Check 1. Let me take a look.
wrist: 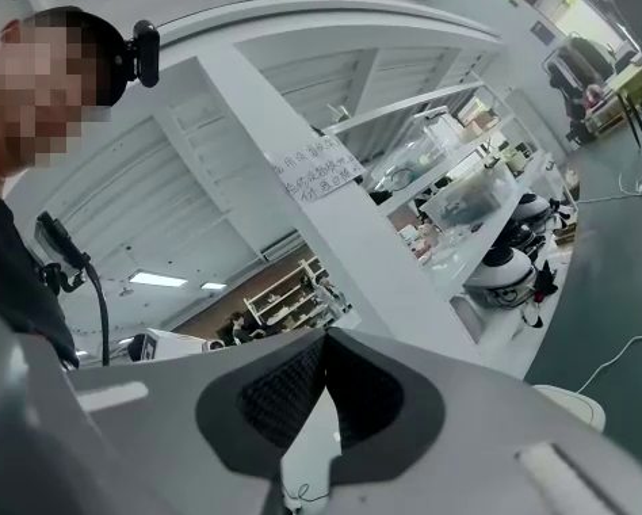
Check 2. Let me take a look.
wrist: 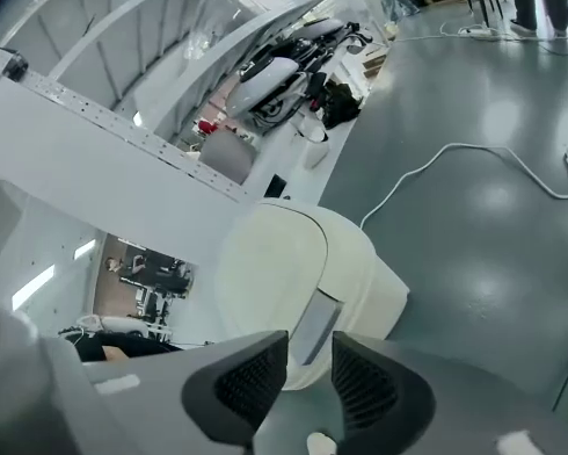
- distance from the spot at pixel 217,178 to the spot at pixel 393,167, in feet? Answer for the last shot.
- 2.1 feet
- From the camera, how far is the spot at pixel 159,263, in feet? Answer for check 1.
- 9.1 feet
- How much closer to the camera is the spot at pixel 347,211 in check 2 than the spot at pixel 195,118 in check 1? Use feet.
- 2.2 feet
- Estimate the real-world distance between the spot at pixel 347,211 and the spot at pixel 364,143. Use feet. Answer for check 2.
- 1.3 feet
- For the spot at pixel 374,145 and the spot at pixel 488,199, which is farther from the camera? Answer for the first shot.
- the spot at pixel 374,145
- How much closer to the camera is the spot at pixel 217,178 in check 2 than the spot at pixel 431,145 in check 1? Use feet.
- 1.0 feet
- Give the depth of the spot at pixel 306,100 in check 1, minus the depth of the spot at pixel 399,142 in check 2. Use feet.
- 4.1 feet
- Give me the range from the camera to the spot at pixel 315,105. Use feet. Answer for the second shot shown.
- 2.2 feet
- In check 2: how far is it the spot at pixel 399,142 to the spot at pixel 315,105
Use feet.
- 1.2 feet
